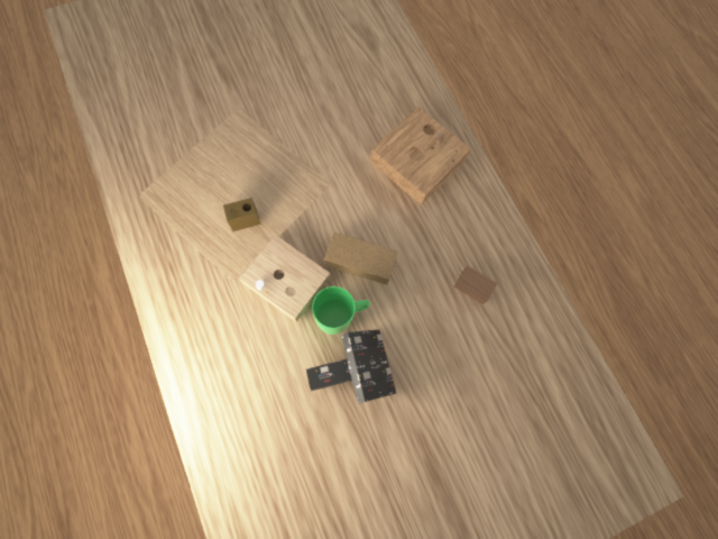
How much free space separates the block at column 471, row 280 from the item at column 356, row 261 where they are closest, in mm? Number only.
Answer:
144
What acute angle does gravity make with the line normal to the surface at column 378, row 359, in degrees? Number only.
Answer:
44
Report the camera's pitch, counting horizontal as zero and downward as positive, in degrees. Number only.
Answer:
73
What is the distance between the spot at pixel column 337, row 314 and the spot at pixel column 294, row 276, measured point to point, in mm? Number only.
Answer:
124
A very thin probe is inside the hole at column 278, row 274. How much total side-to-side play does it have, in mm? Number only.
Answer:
24
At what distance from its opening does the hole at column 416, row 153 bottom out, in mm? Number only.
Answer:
10
